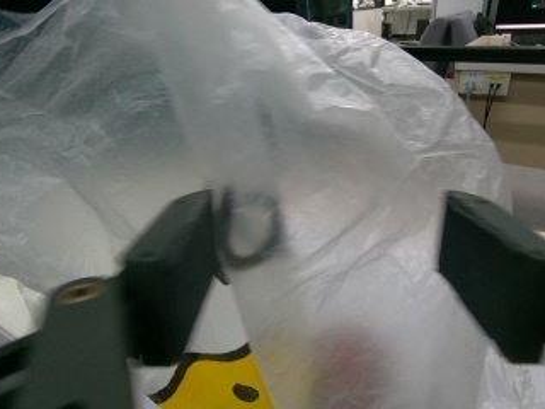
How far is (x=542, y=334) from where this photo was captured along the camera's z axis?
6.9 centimetres

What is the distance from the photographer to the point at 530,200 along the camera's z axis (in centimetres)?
170.7

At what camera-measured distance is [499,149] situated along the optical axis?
1.34 meters

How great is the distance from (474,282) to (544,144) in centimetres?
151.8

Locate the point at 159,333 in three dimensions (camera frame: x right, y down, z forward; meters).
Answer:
(-0.022, 0.025, 0.075)

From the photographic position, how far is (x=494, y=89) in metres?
1.29

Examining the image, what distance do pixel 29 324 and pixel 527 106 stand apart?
1.51 metres

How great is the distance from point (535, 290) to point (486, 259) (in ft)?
0.04

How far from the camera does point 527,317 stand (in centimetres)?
6.9

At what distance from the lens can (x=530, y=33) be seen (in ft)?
4.41

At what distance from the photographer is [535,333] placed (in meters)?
0.07

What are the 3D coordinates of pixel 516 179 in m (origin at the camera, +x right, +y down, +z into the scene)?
(1.332, -0.135, 1.894)

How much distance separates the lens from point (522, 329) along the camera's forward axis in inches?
2.76

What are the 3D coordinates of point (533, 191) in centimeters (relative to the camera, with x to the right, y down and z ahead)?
(134.1, -6.6, 177.3)

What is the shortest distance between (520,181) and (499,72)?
885 mm

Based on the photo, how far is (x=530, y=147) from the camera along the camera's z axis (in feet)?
4.20
